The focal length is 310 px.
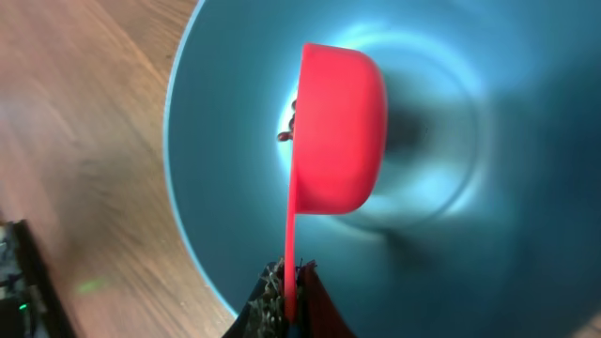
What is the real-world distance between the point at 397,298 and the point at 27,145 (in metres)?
0.601

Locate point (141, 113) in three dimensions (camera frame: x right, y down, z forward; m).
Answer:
(-0.168, -0.059, 0.325)

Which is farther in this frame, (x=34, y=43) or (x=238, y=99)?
(x=34, y=43)

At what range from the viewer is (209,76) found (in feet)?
0.497

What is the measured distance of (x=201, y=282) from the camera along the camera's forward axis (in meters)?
0.280

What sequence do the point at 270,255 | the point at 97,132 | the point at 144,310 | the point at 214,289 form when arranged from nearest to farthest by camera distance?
the point at 214,289, the point at 270,255, the point at 144,310, the point at 97,132

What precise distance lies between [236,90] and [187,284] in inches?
8.28

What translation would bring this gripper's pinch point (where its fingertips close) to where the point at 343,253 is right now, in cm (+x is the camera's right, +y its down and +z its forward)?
(2.4, 1.0, 6.3)

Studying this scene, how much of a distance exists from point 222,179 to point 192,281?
0.170m

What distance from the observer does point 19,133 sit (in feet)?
1.642

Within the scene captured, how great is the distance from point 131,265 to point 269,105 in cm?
27.3

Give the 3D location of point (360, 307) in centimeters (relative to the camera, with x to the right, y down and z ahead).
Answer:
(2.7, 6.1, 13.2)

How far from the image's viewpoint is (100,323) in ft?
1.229

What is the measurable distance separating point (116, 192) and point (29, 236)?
0.266 metres

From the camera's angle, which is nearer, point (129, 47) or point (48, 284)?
point (129, 47)

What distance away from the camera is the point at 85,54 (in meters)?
0.386

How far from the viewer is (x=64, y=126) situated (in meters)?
0.419

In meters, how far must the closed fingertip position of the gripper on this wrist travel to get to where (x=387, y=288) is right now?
0.061

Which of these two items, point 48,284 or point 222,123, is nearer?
point 222,123

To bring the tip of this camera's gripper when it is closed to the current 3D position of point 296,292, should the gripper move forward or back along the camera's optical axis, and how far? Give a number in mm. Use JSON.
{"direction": "back", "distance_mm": 21}

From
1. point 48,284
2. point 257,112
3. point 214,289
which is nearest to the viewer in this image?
point 214,289

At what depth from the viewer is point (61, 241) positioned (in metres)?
0.425

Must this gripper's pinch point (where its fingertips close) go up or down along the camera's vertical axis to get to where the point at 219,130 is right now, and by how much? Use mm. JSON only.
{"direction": "up", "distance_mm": 54}

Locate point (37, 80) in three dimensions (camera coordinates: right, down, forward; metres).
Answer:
(-0.400, -0.134, 0.463)

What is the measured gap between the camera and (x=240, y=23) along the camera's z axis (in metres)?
0.144

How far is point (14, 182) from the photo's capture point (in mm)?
514

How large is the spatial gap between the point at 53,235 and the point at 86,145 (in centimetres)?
16.2
